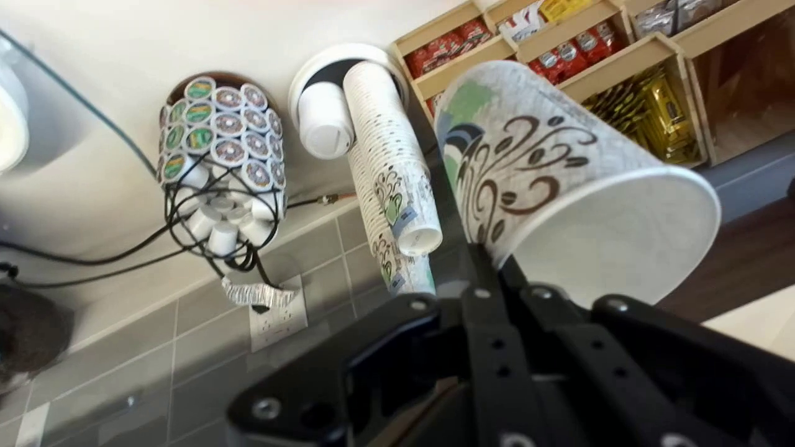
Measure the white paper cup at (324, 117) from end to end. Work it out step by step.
Physical size ≈ 13.1 cm
Edges: (319, 82), (331, 159)
Size in pixels = √((331 - 319)² + (159 - 82)²) = 78 px
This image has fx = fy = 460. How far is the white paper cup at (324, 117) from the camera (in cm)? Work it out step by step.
Distance = focal length × physical size / size in pixels = 460 × 13.1 / 78 = 77.3 cm
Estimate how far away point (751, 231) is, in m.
0.322
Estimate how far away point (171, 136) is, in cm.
66.8
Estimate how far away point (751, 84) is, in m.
0.674
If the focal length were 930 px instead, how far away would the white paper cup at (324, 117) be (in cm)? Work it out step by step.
Distance = focal length × physical size / size in pixels = 930 × 13.1 / 78 = 156.2 cm
